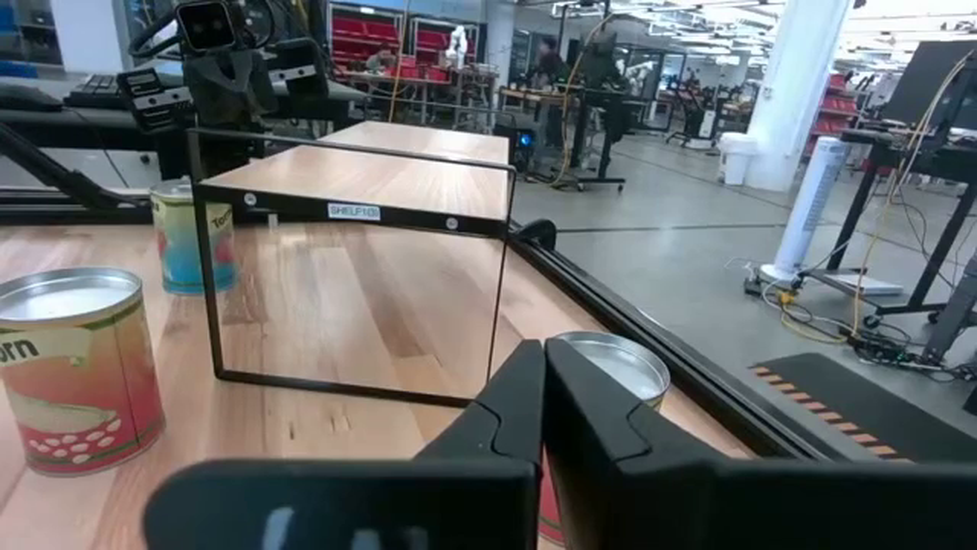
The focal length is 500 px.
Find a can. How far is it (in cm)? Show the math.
Position in the image: (77, 349)
Edge pixels: (60, 271), (94, 470)
Apparent span = sqrt((94 - 60)^2 + (470 - 271)^2) = 202 px
Real span ≈ 11.4 cm
Depth = focal length * real span / apparent span = 500 * 11.4 / 202 = 28.2 cm
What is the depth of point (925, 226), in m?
4.022
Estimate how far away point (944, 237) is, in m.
2.838
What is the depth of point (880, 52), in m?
4.181
